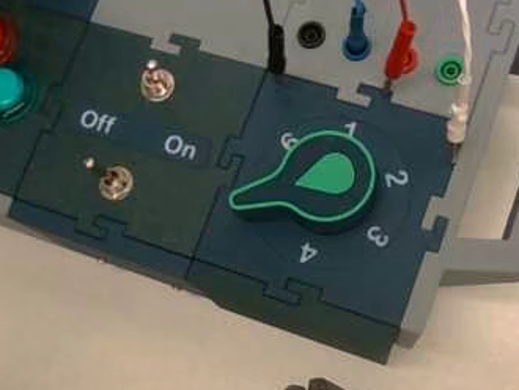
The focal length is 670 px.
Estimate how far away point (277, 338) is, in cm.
38.7
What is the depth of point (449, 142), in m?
0.303
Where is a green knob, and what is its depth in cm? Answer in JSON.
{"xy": [323, 178], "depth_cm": 28.8}
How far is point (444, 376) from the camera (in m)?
0.369
